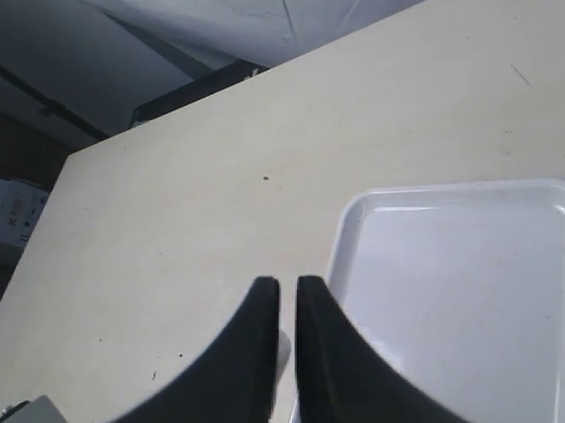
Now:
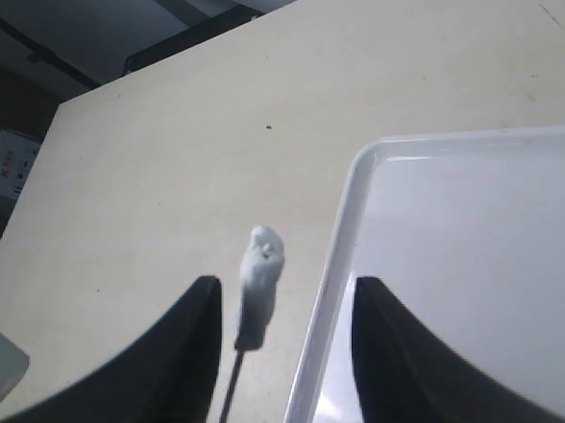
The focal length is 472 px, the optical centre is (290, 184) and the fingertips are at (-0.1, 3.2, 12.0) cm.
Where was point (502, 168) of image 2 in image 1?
[480, 218]
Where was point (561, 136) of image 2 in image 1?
[532, 189]
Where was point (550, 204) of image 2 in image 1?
[524, 254]
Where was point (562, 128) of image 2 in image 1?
[533, 181]
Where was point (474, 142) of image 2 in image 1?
[455, 194]
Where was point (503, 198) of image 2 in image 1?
[481, 247]
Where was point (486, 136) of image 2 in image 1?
[465, 188]
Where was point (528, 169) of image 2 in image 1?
[504, 220]
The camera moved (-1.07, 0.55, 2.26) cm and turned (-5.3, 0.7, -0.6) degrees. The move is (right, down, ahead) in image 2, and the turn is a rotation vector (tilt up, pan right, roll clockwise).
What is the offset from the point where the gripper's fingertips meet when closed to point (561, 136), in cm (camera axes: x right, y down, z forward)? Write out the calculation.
Same point in image 1: (532, 189)
Lens distortion: small
Corrected for the turn = (532, 189) rotated by (5.3, -0.7, 0.6) degrees = (526, 148)
Shift in x = 526 − 561 = -35 px
Pixels from centre = 526 − 290 = 236 px
Depth = (focal length × move right − pixels from centre × move ahead) / shift = (472 × (-1.07) − 236 × 2.26) / (-35) = (-505.04 − 533.36) / (-35) = -1038.4 / (-35) = 29.7 cm
Right of the camera ≈ 16.9 cm
Down from the camera ≈ -3.0 cm
Offset = (right, down, depth) − fingertips = (16.9, -3.0, 29.7) − (-0.1, 3.2, 12.0) = (17.0, -6.2, 17.7) cm
Between the fingers? no
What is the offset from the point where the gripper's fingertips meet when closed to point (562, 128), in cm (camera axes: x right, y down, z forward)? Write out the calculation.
Same point in image 1: (533, 181)
Lens distortion: small
Corrected for the turn = (533, 181) rotated by (5.3, -0.7, 0.6) degrees = (527, 140)
Shift in x = 527 − 562 = -35 px
Pixels from centre = 527 − 290 = 237 px
Depth = (focal length × move right − pixels from centre × move ahead) / shift = (472 × (-1.07) − 237 × 2.26) / (-35) = (-505.04 − 535.62) / (-35) = -1040.66 / (-35) = 29.7 cm
Right of the camera ≈ 16.9 cm
Down from the camera ≈ -3.5 cm
Offset = (right, down, depth) − fingertips = (16.9, -3.5, 29.7) − (-0.1, 3.2, 12.0) = (17.0, -6.7, 17.7) cm
Between the fingers? no
